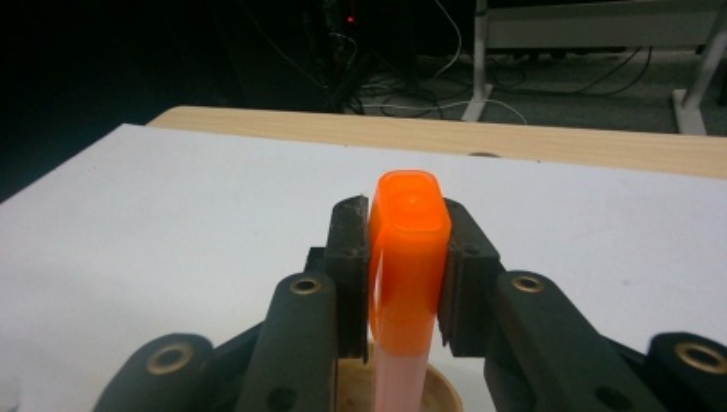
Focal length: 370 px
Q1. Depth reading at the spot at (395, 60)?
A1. 1.65 m

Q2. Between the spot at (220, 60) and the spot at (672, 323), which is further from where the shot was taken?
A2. The spot at (220, 60)

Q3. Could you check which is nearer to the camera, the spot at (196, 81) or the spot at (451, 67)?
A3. The spot at (196, 81)

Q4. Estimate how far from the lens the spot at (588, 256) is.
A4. 0.25 m

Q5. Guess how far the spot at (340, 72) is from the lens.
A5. 1.68 m

